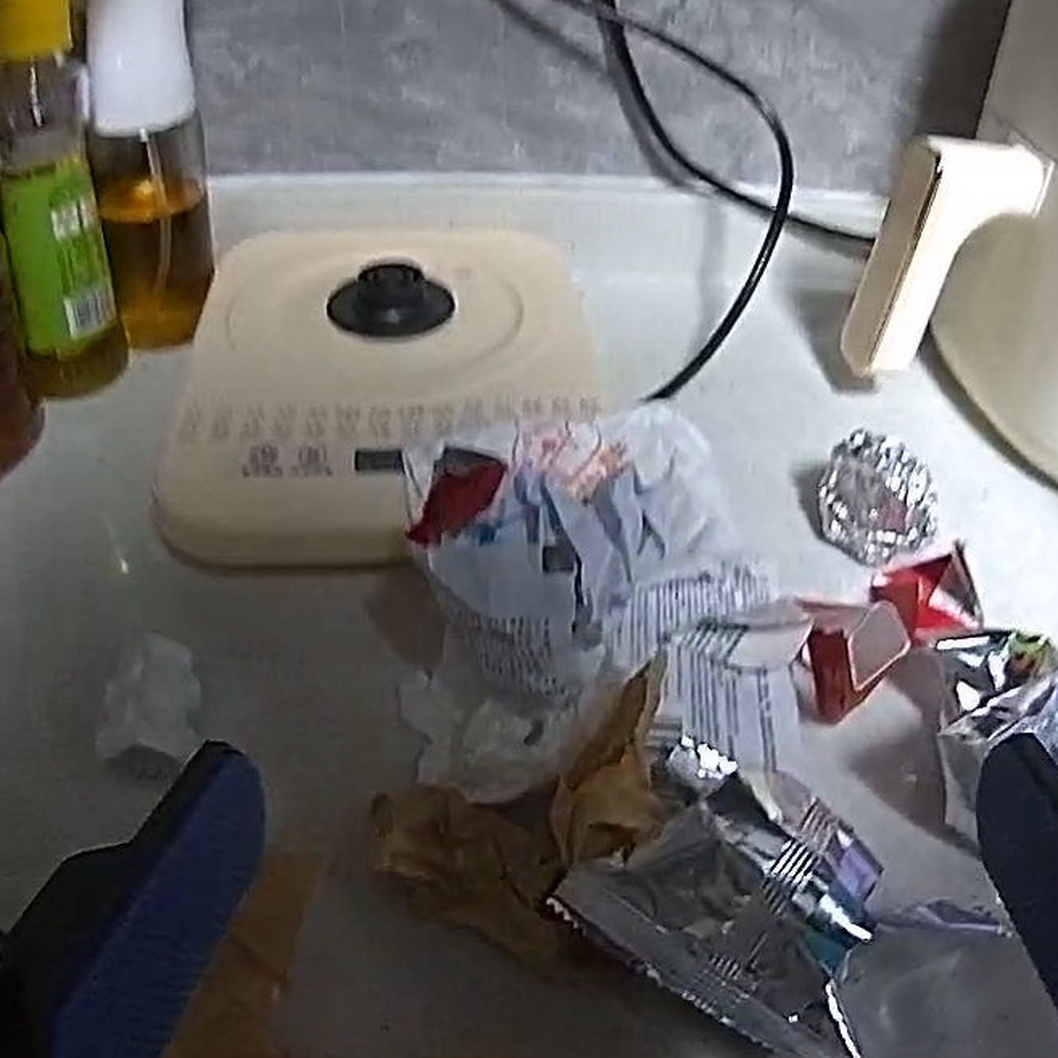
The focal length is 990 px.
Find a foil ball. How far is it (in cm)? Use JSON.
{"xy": [876, 501], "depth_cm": 36.2}
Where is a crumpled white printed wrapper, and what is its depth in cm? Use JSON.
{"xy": [582, 527], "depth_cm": 26.2}
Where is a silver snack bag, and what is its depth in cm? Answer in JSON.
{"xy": [725, 899], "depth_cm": 19.7}
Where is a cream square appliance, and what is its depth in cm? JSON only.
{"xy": [379, 384], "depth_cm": 38.1}
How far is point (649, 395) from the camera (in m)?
0.432
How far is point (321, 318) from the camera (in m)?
0.415
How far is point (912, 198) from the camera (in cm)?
40.1
